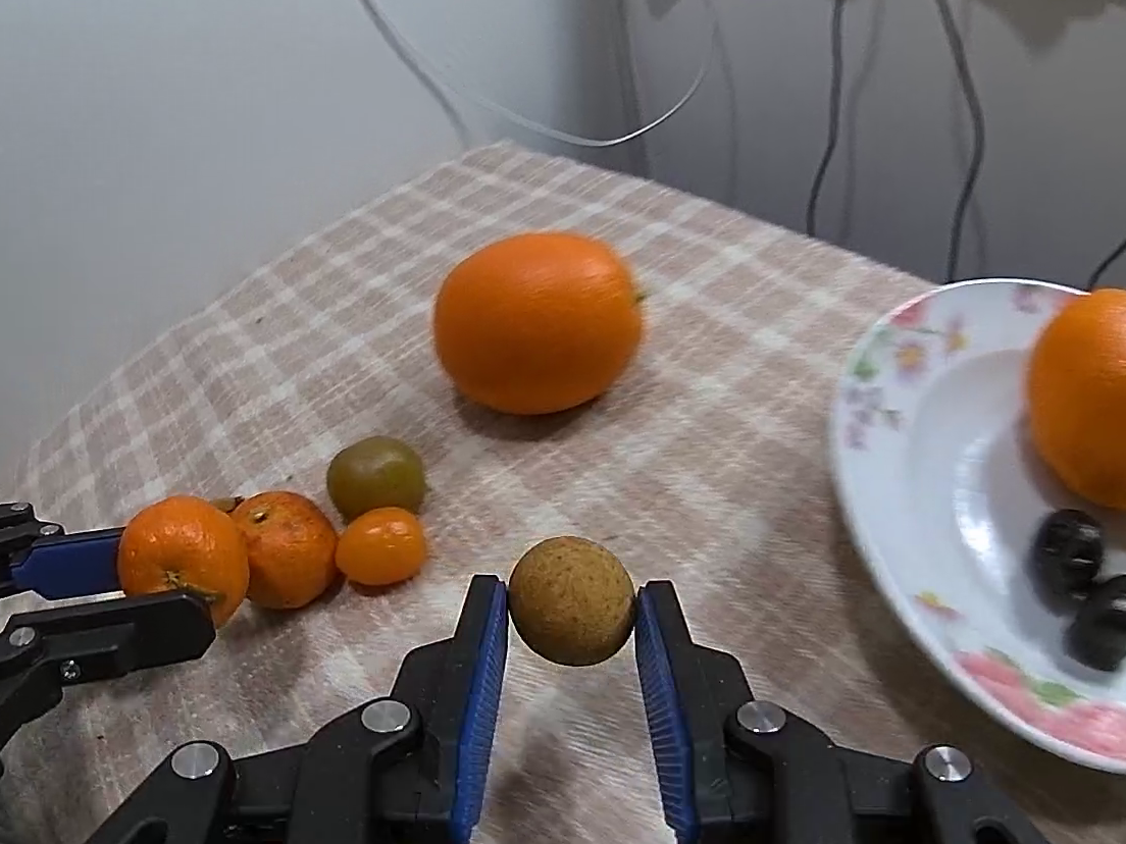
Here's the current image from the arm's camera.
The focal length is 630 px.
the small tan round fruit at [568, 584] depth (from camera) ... 4.5 in
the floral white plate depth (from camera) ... 6.4 in
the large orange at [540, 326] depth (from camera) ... 7.7 in
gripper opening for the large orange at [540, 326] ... 2.8 in
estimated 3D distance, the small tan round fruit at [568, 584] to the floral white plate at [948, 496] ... 4.9 in
